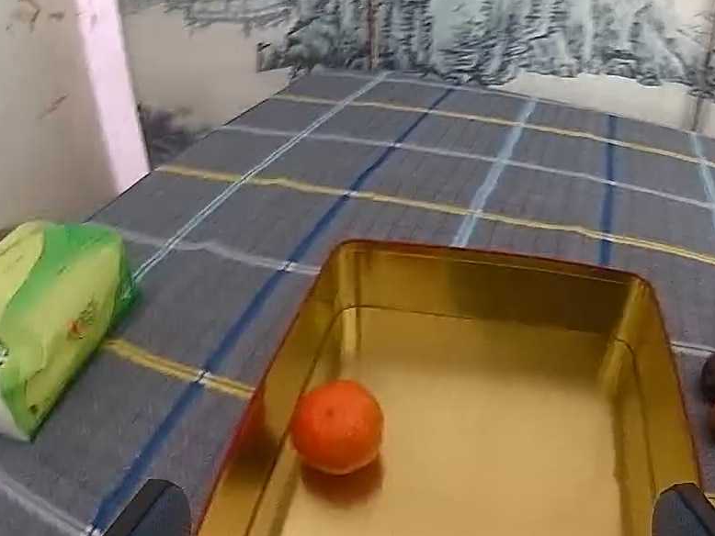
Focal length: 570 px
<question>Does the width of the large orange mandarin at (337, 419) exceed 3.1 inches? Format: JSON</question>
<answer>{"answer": false}</answer>
